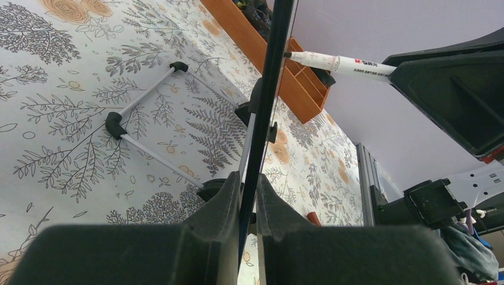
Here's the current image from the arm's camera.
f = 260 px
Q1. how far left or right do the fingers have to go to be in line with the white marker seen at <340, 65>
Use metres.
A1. The TCP must translate sideways to align with the white marker seen at <340, 65>, by 0.054 m to the right.

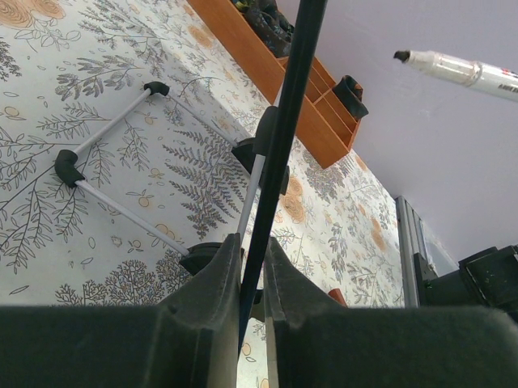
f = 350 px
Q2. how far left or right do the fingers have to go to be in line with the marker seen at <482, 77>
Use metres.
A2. The TCP must translate sideways to align with the marker seen at <482, 77>, by 0.085 m to the right.

